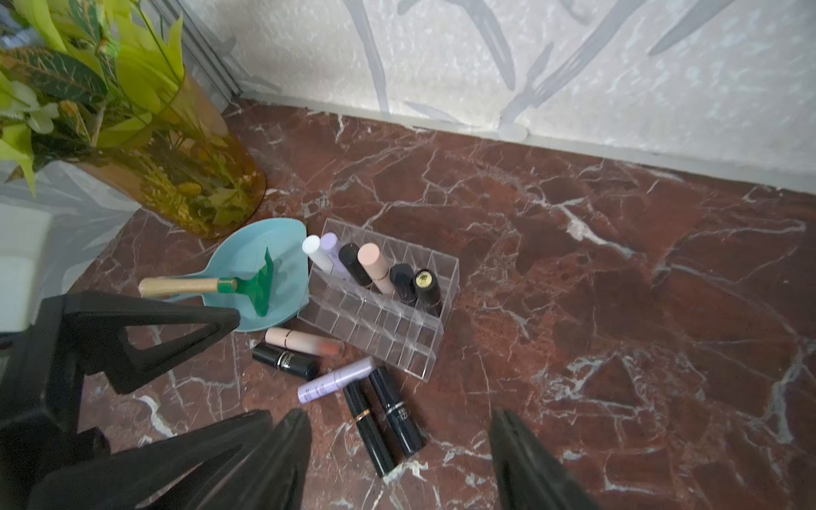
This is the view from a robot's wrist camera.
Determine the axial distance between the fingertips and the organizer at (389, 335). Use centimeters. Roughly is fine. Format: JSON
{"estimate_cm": 18}

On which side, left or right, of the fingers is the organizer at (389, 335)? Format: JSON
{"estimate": "left"}

